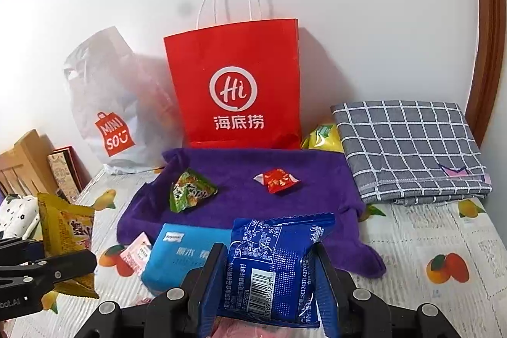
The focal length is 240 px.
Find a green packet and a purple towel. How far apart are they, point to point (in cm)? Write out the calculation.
Green packet: at (190, 187), depth ≈ 35.7 cm
Purple towel: at (326, 187), depth ≈ 38.9 cm
Difference in the image plane ≈ 21.9 cm
Depth difference = 38.9 - 35.7 = 3.2 cm
Distance = √(difference in the image plane² + depth difference²) = √(21.9² + 3.2²) = 22.1 cm
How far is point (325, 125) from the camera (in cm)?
46.5
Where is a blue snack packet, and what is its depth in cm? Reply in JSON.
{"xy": [269, 282], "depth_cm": 10.0}
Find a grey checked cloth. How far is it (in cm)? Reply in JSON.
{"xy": [409, 153], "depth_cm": 39.4}
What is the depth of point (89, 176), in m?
0.71
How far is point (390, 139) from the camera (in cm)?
41.1
